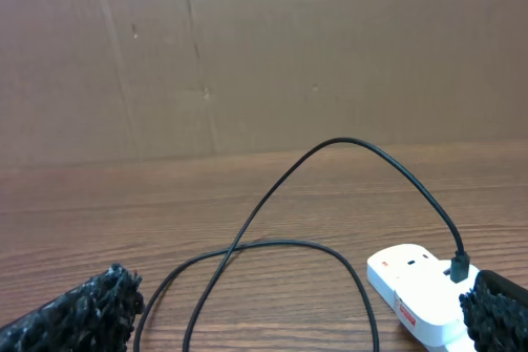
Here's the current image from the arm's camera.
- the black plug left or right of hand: Right
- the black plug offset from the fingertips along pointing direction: 12.5 cm
